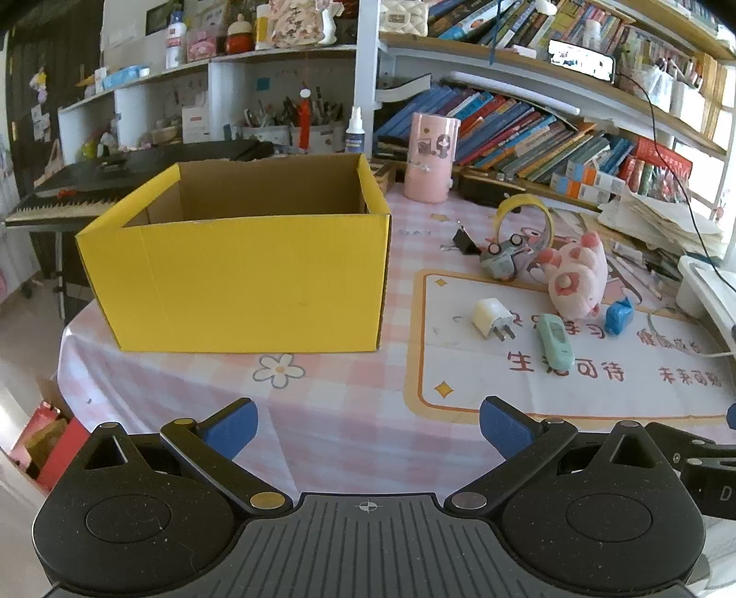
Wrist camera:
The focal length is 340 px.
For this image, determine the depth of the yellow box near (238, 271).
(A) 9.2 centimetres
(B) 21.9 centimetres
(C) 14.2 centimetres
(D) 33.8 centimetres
B
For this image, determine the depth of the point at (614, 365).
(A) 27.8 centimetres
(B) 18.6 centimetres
A
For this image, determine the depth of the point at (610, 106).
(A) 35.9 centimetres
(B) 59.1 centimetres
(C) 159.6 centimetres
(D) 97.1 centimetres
B
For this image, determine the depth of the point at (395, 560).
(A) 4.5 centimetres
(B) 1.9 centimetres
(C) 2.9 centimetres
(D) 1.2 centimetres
A
